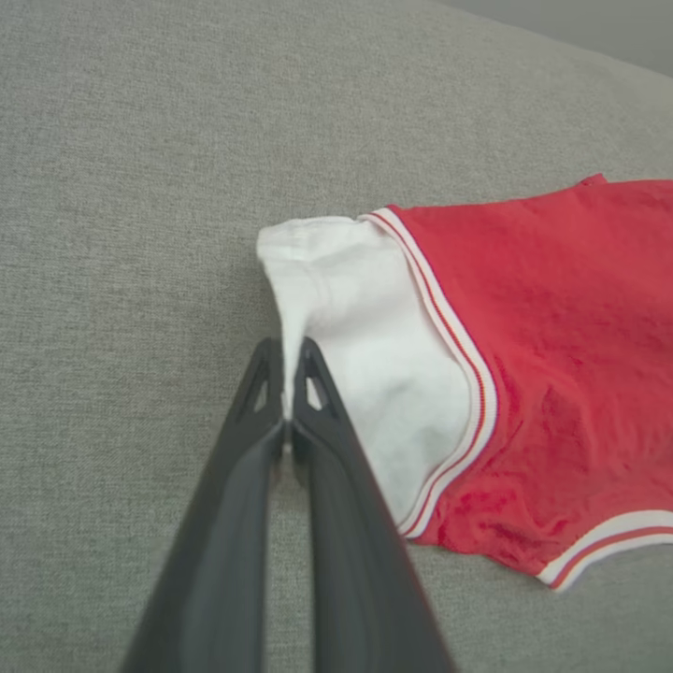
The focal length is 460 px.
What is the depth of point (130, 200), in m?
0.21
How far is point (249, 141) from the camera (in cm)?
23.7
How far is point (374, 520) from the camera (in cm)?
6.4
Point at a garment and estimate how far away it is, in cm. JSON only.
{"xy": [593, 372], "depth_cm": 21.3}
